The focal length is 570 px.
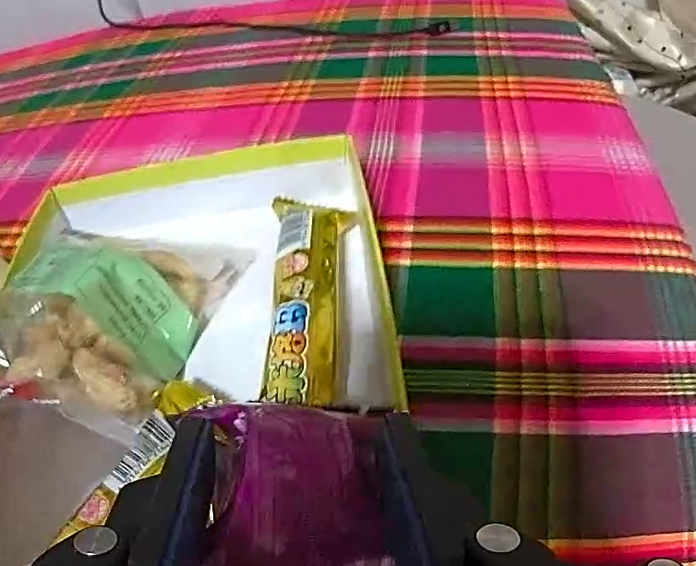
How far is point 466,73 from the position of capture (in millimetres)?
351

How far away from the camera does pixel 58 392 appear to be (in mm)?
173

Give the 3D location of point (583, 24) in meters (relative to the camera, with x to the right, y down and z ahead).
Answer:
(0.276, -0.292, 0.562)

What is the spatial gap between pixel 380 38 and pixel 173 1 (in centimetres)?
41.0

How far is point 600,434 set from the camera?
174 millimetres

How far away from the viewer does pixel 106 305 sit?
0.602 feet

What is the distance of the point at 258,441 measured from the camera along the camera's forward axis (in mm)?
106

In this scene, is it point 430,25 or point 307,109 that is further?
point 430,25

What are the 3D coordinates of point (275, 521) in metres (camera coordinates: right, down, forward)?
(-0.013, 0.043, 0.096)

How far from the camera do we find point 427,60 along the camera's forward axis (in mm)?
369

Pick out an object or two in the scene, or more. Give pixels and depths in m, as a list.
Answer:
- blurred purple packet (294, 487): 0.101 m
- green biscuit bag (110, 312): 0.184 m
- yellow bar (299, 321): 0.187 m

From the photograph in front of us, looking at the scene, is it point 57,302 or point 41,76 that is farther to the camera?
point 41,76

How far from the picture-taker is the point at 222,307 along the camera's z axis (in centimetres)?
22.7

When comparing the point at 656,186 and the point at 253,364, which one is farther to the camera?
the point at 656,186

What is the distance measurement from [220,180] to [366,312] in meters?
0.104

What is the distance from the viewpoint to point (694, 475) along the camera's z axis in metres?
0.158

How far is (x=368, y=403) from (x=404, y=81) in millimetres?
245
